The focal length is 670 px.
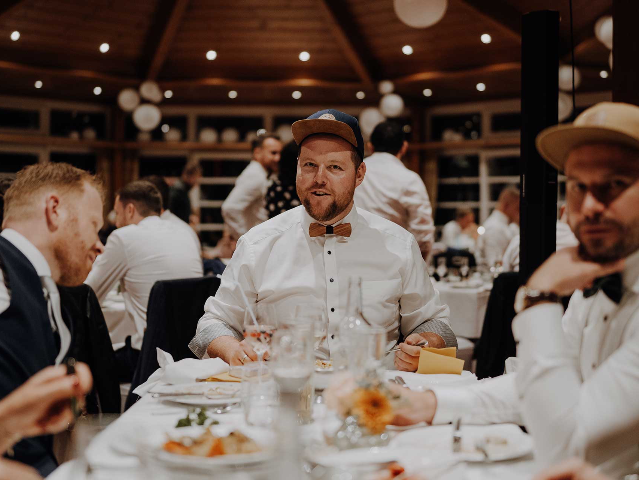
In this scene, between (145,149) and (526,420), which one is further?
(145,149)

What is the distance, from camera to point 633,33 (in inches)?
127

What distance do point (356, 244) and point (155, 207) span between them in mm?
2068

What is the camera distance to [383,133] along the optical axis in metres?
5.26

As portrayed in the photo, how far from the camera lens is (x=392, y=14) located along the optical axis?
886 cm

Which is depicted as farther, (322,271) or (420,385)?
(322,271)

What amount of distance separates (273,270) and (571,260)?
4.69 feet

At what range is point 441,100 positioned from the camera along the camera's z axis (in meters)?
11.3

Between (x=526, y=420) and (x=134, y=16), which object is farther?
(x=134, y=16)

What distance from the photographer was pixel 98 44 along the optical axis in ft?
31.3

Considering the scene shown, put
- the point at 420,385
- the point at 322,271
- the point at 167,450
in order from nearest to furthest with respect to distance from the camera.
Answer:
1. the point at 167,450
2. the point at 420,385
3. the point at 322,271

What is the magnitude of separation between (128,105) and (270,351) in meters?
8.51

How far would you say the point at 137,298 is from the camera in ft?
13.3

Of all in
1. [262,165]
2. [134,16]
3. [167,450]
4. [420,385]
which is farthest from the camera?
[134,16]

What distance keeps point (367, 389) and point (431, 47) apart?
348 inches

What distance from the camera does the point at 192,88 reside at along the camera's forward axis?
10.7m

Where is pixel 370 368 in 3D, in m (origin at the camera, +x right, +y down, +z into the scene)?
(0.11, 0.28, 1.44)

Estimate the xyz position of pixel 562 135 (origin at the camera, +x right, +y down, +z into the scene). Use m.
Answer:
(0.51, -0.22, 1.41)

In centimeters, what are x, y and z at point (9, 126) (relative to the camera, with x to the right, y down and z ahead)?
(-499, -182, 1088)

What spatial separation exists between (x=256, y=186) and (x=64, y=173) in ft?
14.8

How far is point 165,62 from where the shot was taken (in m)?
10.3

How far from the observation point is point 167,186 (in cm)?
541

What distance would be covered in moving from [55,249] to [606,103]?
141cm
